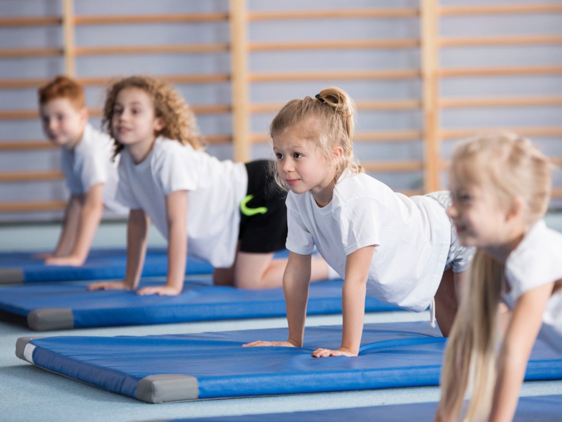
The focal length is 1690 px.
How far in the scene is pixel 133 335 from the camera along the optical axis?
5088mm

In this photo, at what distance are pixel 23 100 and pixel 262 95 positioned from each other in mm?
2041

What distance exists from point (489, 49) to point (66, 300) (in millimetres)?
9171

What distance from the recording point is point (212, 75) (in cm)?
1428

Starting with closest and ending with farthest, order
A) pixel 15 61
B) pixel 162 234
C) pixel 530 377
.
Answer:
pixel 530 377, pixel 162 234, pixel 15 61

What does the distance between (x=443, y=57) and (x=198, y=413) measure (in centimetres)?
1149

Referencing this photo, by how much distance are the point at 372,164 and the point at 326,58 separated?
1.00 meters

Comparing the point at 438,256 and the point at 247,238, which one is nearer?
the point at 438,256

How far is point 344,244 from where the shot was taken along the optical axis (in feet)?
13.6

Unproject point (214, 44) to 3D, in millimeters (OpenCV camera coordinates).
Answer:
(-560, -1408, 14316)

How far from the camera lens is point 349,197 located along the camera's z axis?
4.19 meters

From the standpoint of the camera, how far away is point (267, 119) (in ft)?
40.4

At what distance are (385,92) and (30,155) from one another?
311 cm

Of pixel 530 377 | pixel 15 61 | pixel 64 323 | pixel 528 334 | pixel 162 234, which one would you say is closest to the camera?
pixel 528 334

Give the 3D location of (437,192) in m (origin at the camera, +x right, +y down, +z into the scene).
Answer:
(0.44, -0.05, 4.75)

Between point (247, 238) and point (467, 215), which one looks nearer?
point (467, 215)

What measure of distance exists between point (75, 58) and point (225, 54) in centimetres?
128

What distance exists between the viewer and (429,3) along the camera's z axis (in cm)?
1413

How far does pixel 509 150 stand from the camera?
270 cm

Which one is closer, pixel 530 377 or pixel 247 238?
pixel 530 377

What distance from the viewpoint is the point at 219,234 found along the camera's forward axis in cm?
683

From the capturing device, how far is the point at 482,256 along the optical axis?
2908 mm

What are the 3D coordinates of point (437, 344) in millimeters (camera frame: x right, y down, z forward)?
(419, 356, 4514)
